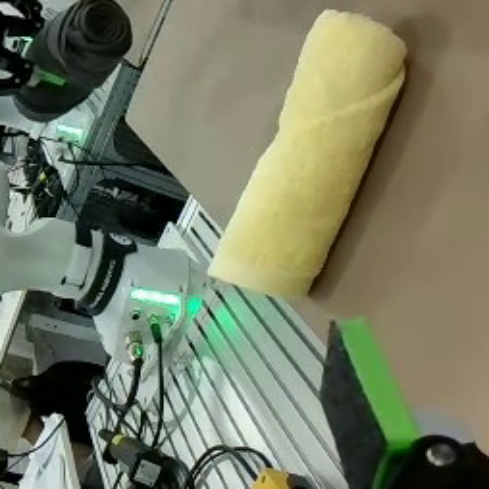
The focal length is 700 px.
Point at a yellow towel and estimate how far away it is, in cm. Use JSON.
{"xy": [299, 193], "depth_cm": 48.9}
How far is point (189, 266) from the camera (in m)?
1.06
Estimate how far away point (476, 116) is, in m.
0.42
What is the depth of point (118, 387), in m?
1.10
